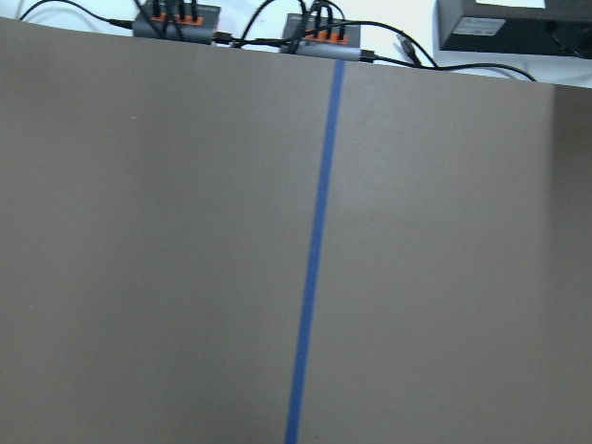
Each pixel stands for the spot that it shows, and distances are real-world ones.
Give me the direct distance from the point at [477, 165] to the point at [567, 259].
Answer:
4.6 inches
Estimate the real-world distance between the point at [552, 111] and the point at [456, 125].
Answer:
3.9 inches
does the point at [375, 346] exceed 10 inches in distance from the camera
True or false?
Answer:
true
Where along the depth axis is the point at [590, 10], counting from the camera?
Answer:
19.1 inches
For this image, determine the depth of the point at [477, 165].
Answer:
16.4 inches
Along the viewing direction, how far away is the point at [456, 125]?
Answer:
16.7 inches
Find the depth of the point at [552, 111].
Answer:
17.0 inches
